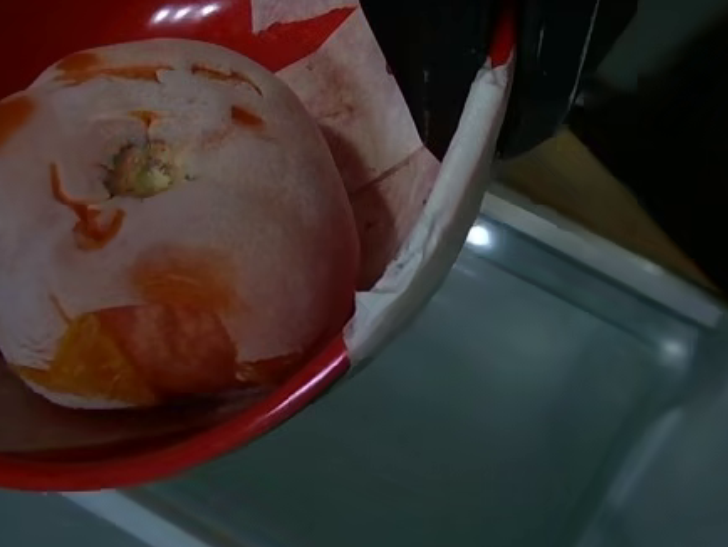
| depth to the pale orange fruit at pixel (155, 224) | 9.4 cm |
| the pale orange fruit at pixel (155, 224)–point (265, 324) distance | 2.0 cm |
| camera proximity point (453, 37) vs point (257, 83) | point (453, 37) |
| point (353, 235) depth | 11.0 cm |
